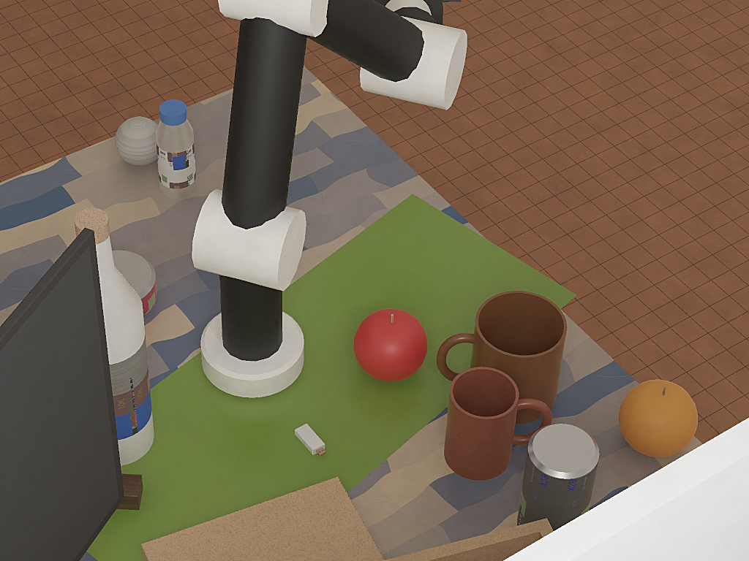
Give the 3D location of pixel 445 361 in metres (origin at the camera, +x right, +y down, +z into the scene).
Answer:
(0.072, 0.083, 1.786)

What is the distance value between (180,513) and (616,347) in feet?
4.659

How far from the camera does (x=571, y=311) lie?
3.046 metres

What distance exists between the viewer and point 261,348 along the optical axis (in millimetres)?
1791

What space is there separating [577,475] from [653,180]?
176.2 cm

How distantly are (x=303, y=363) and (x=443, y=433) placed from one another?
168 mm

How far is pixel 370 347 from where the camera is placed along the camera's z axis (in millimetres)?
1791

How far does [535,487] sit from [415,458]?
0.568 ft

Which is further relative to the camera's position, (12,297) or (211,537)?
(12,297)

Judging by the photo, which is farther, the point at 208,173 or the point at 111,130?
the point at 111,130

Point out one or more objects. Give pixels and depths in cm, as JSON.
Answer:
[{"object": "mug", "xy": [483, 436], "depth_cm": 169.8}, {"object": "can", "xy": [558, 475], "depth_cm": 160.2}]

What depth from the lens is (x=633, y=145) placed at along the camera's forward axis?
3360 mm

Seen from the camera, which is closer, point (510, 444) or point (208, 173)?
point (510, 444)

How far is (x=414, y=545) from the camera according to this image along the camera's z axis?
168.9 cm

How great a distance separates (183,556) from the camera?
5.389ft

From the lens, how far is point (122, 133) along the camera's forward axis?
2.025 meters

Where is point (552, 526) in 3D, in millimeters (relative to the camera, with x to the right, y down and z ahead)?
(167, 231, 1653)

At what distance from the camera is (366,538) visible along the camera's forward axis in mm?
1664
